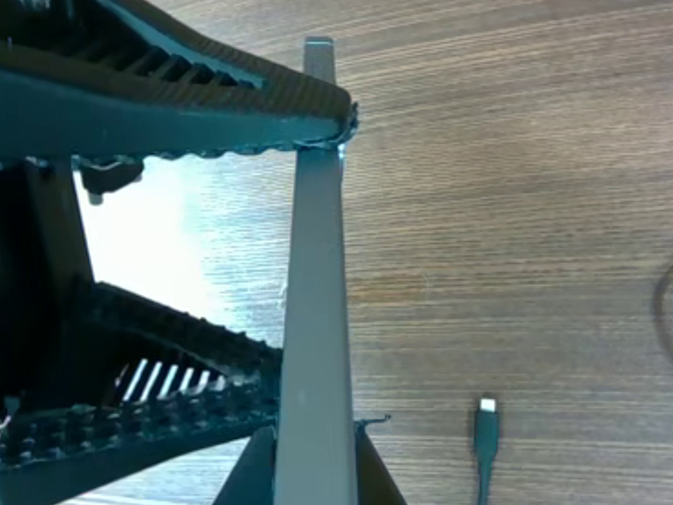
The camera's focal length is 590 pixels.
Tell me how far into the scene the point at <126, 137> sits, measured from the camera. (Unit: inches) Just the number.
3.5
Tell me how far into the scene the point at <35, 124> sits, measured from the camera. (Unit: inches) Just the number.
3.3
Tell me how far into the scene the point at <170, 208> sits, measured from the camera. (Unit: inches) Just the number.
15.6
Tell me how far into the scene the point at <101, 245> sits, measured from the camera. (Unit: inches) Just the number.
16.0
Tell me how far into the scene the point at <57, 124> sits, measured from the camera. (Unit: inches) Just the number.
3.3
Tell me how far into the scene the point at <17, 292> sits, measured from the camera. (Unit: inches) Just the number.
5.6
